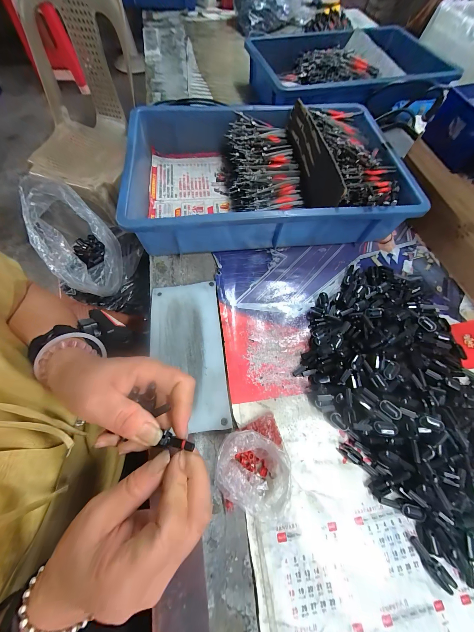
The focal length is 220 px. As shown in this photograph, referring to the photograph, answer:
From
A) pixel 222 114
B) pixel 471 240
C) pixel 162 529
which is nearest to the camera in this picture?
pixel 162 529

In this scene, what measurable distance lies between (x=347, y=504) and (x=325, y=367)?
5.62 inches

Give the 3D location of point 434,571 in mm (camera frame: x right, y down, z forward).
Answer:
(189, 245, 211)

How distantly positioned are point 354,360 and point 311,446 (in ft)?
0.370

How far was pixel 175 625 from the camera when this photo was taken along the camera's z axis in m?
0.190

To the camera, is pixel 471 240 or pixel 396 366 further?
pixel 471 240

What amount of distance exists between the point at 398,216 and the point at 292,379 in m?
0.277

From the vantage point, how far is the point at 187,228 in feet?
0.978

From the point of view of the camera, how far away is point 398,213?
0.317 meters

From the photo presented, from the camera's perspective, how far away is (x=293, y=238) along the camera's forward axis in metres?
0.354

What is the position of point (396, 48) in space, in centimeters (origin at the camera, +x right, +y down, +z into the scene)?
(43.1, -71.8, 61.9)

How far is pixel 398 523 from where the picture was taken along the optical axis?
23.0 centimetres

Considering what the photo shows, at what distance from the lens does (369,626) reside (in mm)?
196

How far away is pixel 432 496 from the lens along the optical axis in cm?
22.1

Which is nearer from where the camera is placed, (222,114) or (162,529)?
(162,529)

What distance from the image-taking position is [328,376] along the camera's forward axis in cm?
28.0

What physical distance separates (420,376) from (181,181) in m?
0.497

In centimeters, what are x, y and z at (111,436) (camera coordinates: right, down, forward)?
(-10.3, 10.1, 18.2)

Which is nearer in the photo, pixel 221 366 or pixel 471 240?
pixel 221 366

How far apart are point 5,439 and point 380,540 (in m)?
0.365

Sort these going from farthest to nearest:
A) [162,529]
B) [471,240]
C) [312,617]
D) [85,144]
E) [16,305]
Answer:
[85,144] → [471,240] → [16,305] → [312,617] → [162,529]

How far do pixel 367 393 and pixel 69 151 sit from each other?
1260mm

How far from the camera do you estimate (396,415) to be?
0.243 metres
